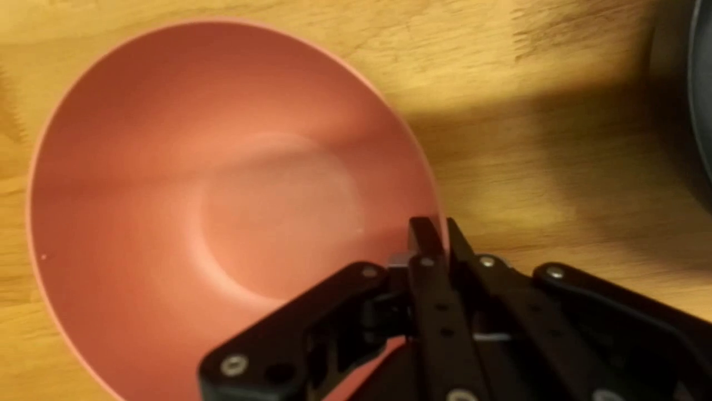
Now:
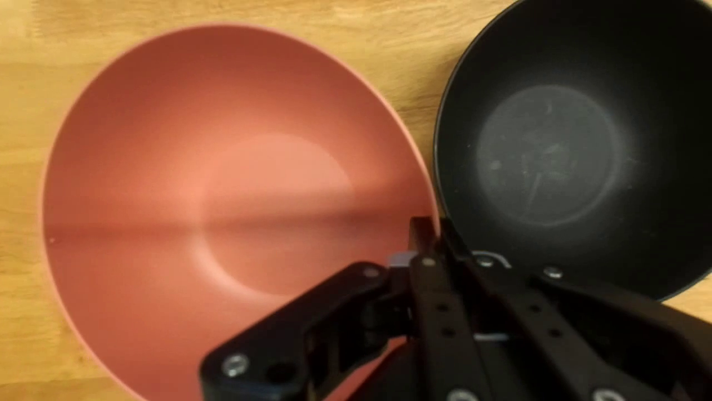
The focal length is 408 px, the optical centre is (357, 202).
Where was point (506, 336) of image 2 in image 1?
on the gripper
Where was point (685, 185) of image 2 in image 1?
out of view
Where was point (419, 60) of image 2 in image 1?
out of view
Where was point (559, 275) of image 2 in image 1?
on the gripper
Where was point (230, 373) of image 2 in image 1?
on the gripper
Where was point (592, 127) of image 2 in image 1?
out of view
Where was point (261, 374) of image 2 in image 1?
on the gripper
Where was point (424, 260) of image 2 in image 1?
on the gripper
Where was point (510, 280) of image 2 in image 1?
on the gripper
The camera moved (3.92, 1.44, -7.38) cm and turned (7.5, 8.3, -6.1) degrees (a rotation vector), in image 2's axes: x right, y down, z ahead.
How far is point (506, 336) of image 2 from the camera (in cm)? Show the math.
Match in image 1: it moves with the camera, so can't triangulate
Depth by eye: about 9.8 cm
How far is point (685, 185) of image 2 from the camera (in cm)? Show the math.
Match in image 1: out of view, so can't triangulate
Depth by eye: about 23.7 cm
